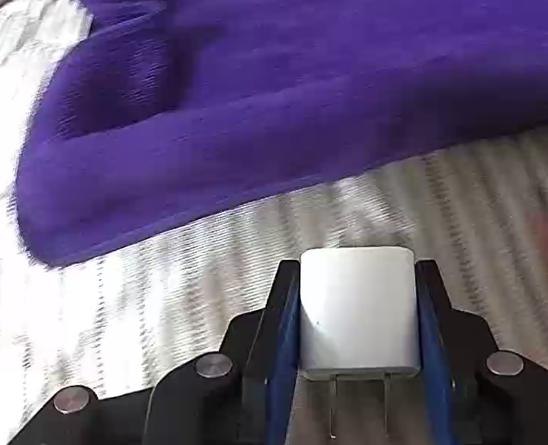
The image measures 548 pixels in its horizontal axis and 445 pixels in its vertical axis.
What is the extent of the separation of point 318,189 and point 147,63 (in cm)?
7.6

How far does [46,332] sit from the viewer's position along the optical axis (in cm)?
14.2

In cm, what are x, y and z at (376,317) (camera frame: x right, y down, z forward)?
(2.2, 2.1, 10.0)

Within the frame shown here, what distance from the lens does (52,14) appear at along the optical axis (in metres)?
0.24

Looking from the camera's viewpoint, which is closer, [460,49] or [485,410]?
[485,410]

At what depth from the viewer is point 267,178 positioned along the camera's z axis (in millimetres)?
137

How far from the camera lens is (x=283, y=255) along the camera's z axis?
5.45 inches

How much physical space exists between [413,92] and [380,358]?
6.8 centimetres

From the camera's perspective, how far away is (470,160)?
140 millimetres

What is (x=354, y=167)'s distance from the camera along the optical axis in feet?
0.46

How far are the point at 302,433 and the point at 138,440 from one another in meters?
0.05

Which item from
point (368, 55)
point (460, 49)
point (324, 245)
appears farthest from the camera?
point (368, 55)

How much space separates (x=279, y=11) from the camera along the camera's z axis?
18.6 centimetres

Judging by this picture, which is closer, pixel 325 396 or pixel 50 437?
pixel 50 437

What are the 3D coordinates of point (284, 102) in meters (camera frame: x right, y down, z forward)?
(0.002, -0.031, 0.119)

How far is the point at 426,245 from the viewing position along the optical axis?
0.429 feet

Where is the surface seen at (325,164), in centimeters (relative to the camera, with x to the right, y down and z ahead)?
(1.5, -1.7, 13.6)

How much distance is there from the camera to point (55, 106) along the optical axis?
13.6cm

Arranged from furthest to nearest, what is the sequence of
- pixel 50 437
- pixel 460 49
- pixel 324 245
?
pixel 324 245, pixel 460 49, pixel 50 437

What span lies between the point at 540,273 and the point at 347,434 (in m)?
0.07

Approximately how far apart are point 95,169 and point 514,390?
0.11 meters

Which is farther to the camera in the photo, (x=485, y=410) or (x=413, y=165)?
(x=413, y=165)

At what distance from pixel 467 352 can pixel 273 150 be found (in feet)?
0.24
